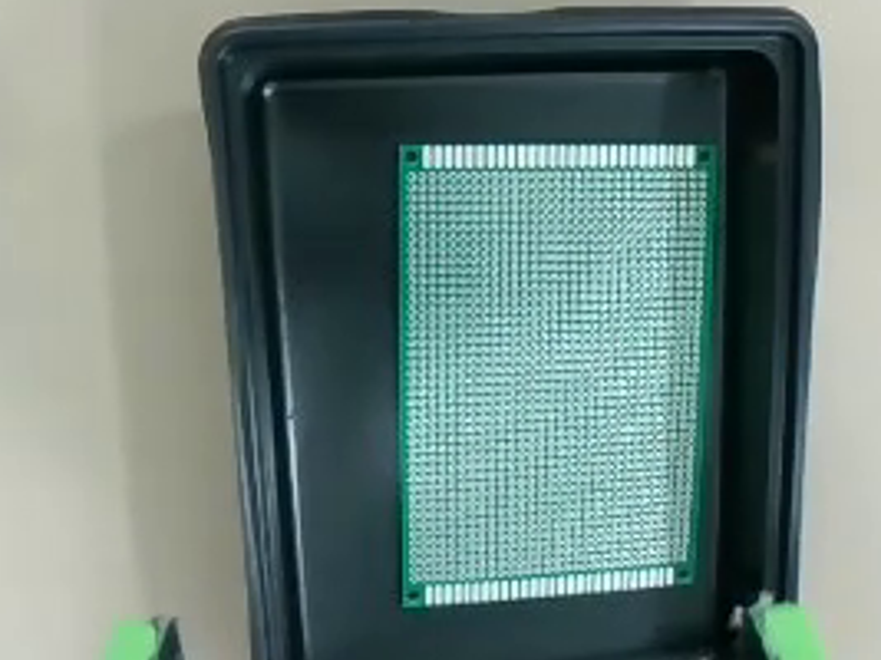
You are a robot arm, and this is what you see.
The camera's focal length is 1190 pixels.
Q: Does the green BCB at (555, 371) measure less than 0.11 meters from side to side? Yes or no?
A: Yes
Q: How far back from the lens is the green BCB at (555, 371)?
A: 29.6 centimeters
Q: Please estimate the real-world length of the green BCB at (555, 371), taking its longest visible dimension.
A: 11.9 centimeters
